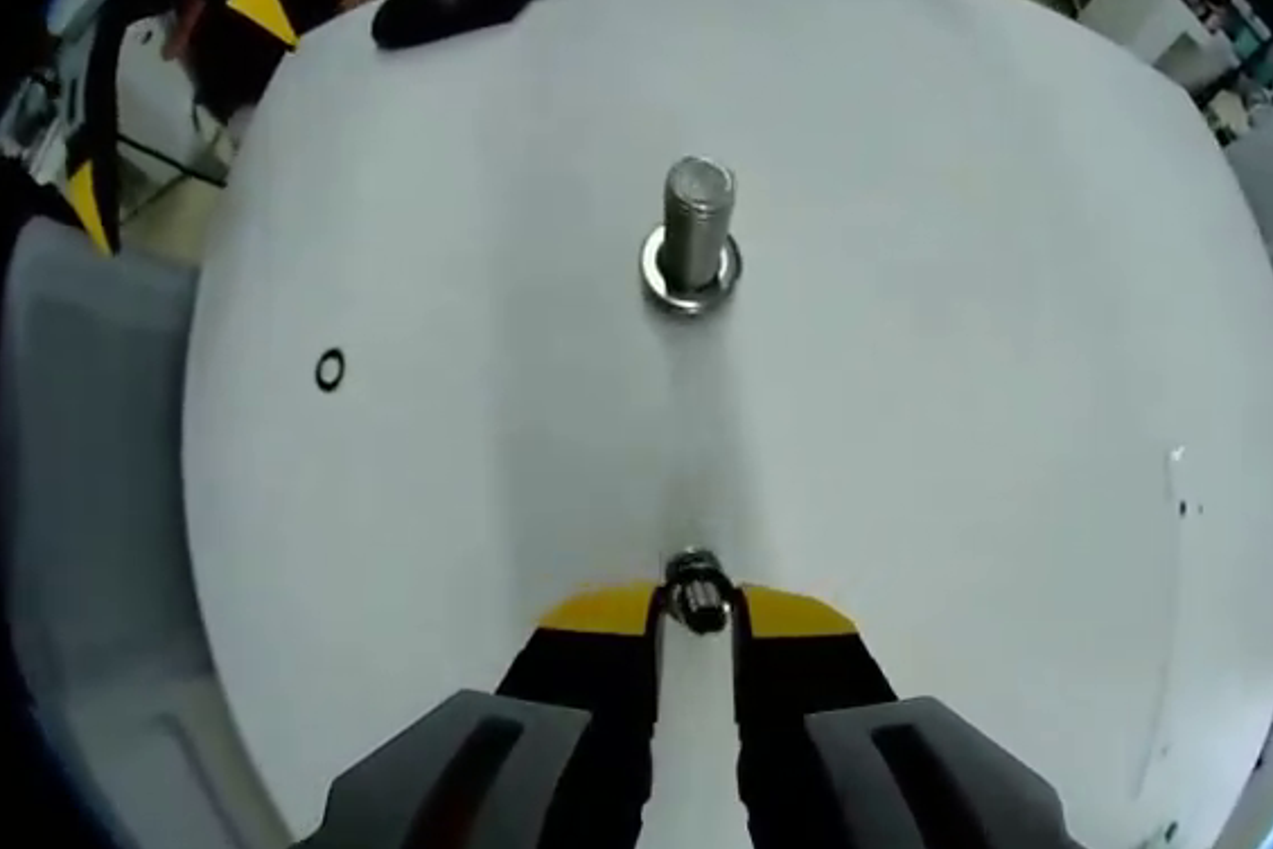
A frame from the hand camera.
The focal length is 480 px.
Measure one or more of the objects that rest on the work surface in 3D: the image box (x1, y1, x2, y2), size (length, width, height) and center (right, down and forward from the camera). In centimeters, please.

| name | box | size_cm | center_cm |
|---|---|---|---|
| silver metal bolt | [641, 156, 740, 316] | [3.3, 2.3, 6.6] | [1.6, -5.2, 14.1] |

